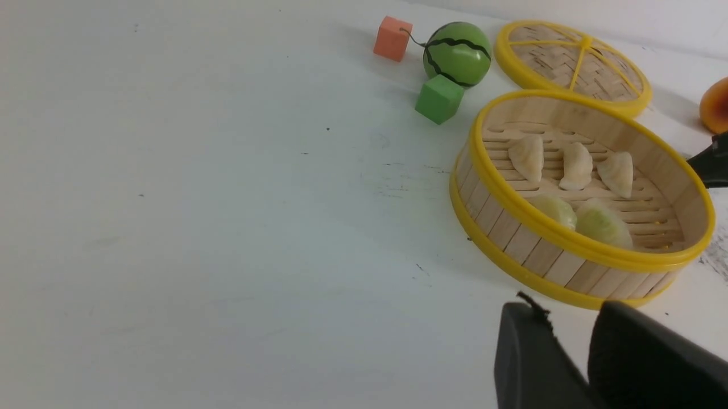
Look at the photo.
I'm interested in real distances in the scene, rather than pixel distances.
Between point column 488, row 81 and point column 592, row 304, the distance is 345 mm.
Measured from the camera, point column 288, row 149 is 484 mm away.
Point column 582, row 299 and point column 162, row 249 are 330 mm apart.
